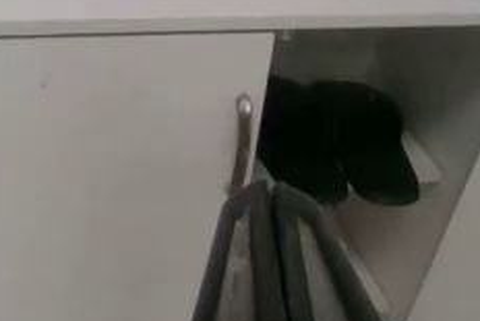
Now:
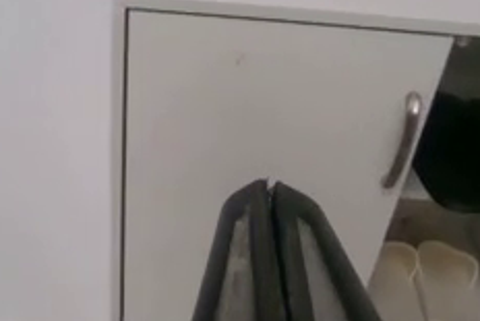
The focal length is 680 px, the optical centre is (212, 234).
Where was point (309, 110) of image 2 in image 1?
[134, 126]
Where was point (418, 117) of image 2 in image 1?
[252, 116]
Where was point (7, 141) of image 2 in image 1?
out of view
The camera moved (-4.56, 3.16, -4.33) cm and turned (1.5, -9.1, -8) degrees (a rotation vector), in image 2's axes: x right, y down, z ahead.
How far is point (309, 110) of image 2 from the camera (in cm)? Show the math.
In image 1: (134, 126)
Lens distortion: small
Corrected for the turn = (134, 126) rotated by (-1.5, 9.1, 8) degrees = (257, 142)
Disparity in x = 257 - 309 = -52 px
Pixels from centre = 257 - 212 = 45 px
Depth = (focal length * move right - pixels from centre * move ahead) / disparity = (680 * (-4.56) - 45 * (-4.33)) / (-52) = (-3100.8 - (-194.85)) / (-52) = -2905.95 / (-52) = 55.9 cm
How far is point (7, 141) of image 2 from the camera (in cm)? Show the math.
In image 1: out of view, so can't triangulate
Estimated depth ≈ 88.7 cm
